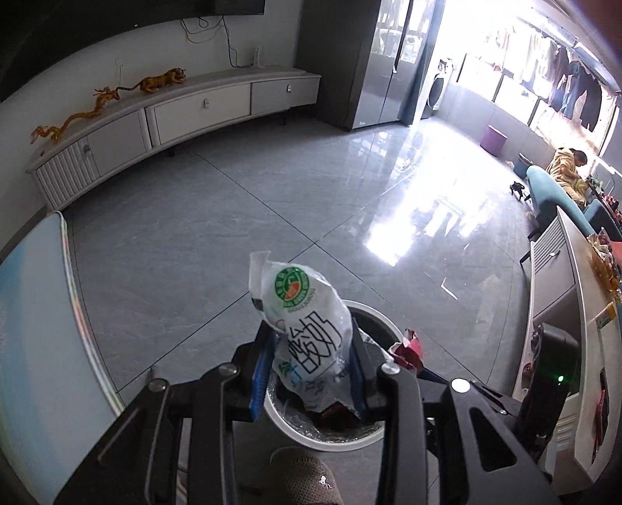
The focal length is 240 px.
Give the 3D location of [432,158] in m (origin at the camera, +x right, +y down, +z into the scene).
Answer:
(0.973, -0.804, 1.548)

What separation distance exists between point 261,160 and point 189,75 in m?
0.758

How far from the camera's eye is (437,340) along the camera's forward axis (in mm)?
668

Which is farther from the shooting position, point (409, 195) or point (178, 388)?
point (409, 195)

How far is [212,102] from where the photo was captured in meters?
0.970

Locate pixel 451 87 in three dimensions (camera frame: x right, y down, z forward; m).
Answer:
(2.101, -2.555, 2.295)

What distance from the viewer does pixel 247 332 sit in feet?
2.005

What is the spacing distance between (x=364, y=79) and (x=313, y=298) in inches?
65.09

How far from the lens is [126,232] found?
746mm

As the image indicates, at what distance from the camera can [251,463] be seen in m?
0.398

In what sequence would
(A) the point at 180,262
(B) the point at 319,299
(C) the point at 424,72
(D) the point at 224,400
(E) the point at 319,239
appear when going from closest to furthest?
(D) the point at 224,400 → (B) the point at 319,299 → (A) the point at 180,262 → (E) the point at 319,239 → (C) the point at 424,72

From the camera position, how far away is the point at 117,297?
0.589 meters

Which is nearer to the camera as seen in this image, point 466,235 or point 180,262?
point 180,262

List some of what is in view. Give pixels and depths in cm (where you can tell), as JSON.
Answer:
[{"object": "crumpled white plastic bag", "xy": [307, 330], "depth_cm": 9.3}, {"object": "red wrapper", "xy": [408, 348]}, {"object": "white TV cabinet", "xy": [175, 117], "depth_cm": 87.5}, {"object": "round white trash bin", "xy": [373, 319], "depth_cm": 39.4}, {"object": "shoe", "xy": [307, 482]}]

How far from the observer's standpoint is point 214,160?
1.095 meters

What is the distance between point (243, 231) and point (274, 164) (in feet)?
1.600

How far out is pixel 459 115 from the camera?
2492 mm

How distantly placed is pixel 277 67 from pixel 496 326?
77.72 inches
